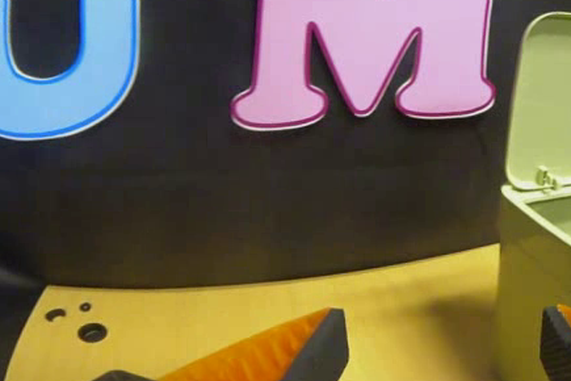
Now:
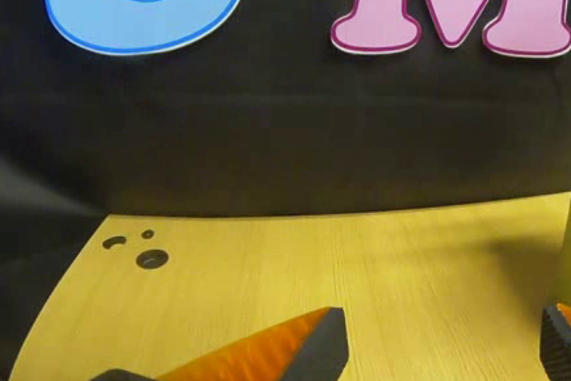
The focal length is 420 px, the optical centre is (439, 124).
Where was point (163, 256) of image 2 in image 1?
[102, 330]
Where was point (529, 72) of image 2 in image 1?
[450, 131]
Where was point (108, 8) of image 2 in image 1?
[7, 90]
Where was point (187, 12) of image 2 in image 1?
[82, 94]
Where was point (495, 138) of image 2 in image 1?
[419, 199]
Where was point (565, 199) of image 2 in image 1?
[501, 248]
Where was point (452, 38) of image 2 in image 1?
[362, 107]
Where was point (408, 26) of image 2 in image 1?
[313, 98]
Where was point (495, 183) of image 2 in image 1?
[425, 242]
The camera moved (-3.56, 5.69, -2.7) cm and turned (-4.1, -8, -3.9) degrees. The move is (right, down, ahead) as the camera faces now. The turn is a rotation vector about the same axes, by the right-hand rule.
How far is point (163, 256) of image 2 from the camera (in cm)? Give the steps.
Match in image 1: (102, 330)
Lens distortion: too large to triangulate
Depth by eye ≈ 49.7 cm
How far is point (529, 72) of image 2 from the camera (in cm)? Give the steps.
Match in image 1: (450, 131)
Lens distortion: too large to triangulate
Depth by eye ≈ 57.5 cm
